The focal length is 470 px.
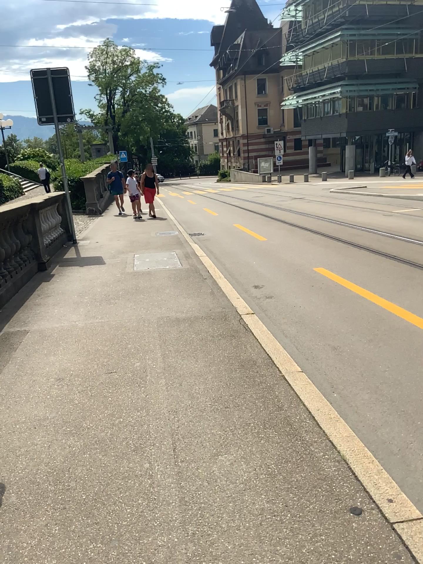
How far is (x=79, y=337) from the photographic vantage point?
13.9ft

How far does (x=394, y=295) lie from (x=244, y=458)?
3.12 meters

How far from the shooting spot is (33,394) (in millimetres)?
3166

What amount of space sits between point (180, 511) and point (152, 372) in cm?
147

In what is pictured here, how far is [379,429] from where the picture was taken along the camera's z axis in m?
2.73

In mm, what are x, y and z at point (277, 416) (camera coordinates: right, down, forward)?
(395, 829, 2764)

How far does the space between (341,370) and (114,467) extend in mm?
1860

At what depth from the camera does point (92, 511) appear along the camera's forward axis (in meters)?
2.06

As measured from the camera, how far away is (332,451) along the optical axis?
7.90 ft

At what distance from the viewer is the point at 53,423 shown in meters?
2.79

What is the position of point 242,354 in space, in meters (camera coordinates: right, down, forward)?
(0.25, 0.62, 3.70)

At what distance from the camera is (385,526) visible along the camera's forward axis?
74.4 inches

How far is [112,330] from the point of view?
4.38 metres

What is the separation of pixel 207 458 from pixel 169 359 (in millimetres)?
1341

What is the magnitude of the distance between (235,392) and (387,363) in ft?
4.32

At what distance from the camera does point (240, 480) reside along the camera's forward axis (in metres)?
2.22

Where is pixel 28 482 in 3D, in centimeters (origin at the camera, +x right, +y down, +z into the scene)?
(-88, 100, 226)

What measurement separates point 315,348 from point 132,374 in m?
1.51
